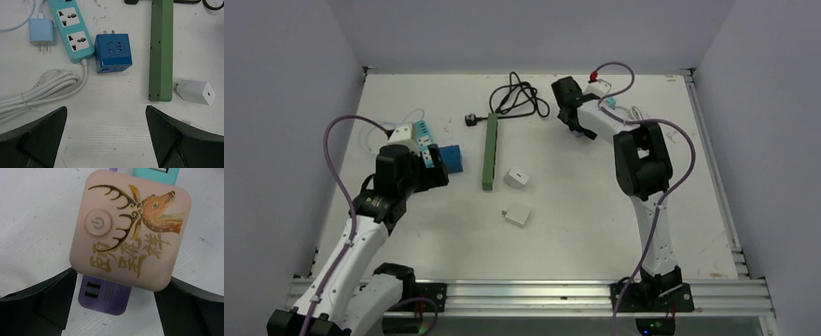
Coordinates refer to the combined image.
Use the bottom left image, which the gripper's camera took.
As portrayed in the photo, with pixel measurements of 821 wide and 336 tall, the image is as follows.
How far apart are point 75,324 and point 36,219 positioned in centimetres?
13.3

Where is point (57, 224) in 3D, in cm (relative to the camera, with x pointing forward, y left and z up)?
(15.7, 6.6, 3.4)

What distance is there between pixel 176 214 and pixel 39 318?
0.09 meters

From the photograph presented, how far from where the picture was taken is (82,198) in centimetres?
6.9

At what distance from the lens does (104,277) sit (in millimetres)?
71

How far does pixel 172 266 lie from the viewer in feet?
0.23

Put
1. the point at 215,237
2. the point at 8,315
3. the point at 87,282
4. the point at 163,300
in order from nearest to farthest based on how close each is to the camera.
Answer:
the point at 8,315, the point at 163,300, the point at 87,282, the point at 215,237

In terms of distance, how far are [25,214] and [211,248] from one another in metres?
0.22

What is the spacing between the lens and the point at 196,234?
15.6 centimetres

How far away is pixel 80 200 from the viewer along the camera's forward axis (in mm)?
154

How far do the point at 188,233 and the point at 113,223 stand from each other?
0.403ft

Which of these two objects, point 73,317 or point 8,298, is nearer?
point 8,298

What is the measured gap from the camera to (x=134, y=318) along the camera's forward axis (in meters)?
0.17

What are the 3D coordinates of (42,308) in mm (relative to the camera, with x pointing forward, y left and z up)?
(81, 43, -32)

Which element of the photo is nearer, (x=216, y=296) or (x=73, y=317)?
(x=216, y=296)

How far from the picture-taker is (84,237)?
0.227 feet

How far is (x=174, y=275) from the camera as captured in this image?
16.1 centimetres
